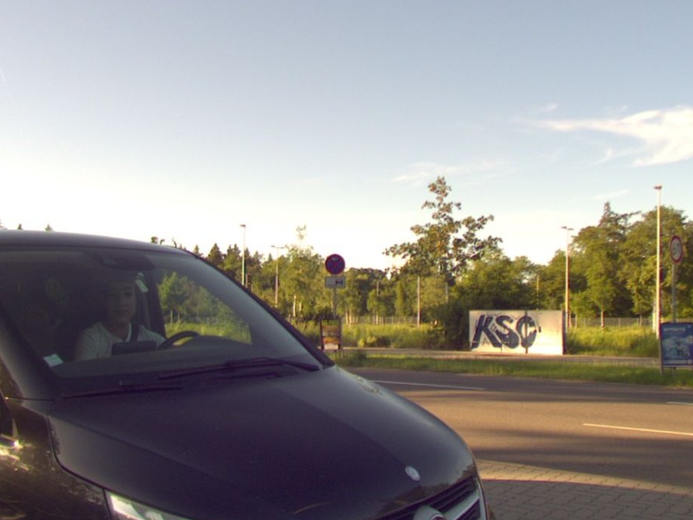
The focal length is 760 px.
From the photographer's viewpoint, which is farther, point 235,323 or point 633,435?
point 633,435

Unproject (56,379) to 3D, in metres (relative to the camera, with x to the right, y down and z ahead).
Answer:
(-1.54, 0.62, 3.89)

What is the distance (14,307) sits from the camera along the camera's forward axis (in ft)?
15.2

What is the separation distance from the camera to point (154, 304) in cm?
329

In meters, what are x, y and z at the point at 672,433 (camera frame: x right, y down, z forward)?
(3.67, 1.94, 9.05)

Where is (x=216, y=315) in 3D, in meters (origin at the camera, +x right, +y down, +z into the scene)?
(-0.68, 0.28, 3.87)

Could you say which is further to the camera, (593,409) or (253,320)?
(593,409)

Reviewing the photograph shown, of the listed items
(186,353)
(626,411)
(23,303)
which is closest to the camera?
(186,353)

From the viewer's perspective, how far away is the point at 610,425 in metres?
9.77

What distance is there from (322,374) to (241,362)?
1.47ft

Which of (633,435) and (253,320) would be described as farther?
(633,435)

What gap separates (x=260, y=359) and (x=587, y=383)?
14.3 m

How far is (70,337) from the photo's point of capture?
12.8ft

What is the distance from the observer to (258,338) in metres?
3.74

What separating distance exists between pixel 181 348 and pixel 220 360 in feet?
1.65

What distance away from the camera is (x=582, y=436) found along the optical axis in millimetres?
8858

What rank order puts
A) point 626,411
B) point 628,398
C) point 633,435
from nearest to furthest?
1. point 633,435
2. point 626,411
3. point 628,398

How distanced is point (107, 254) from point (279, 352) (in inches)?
37.2

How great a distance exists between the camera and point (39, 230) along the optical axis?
379cm

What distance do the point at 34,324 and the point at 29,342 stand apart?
0.10 metres

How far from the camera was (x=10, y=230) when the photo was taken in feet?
11.4

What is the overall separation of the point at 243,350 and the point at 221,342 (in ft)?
0.65

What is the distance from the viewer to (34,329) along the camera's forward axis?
4019 mm
